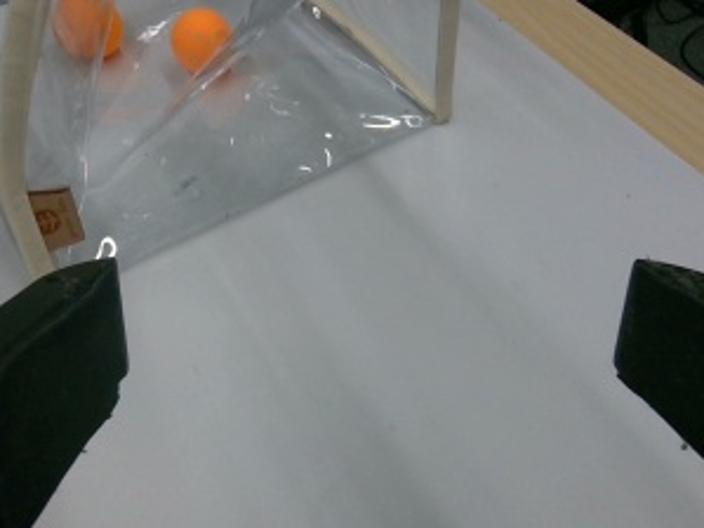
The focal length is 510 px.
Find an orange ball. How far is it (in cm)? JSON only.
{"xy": [201, 29], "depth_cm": 31.7}
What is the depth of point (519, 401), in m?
0.224
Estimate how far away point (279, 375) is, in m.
0.231
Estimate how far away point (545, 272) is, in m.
0.260
